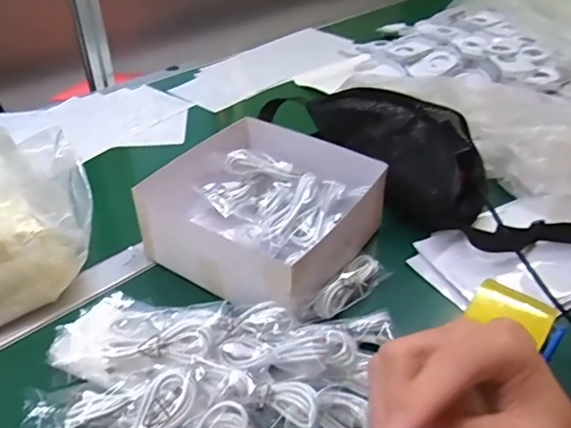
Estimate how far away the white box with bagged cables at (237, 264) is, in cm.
56.8
